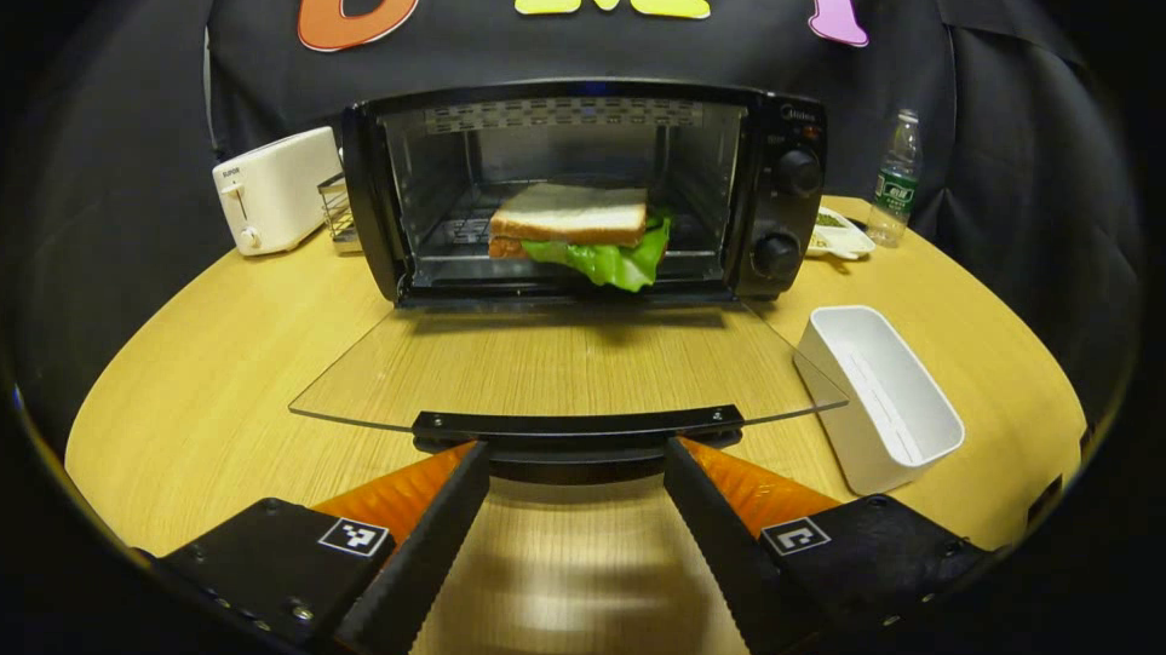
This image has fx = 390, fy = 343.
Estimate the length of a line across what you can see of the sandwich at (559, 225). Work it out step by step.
Physical span ≈ 12.3 cm
Opposite edges: (495, 213), (664, 245)
Span in the image = √((664 − 495)² + (245 − 213)²) = 172 px
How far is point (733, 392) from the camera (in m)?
0.238
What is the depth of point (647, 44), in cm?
50.7
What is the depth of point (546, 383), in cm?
25.4
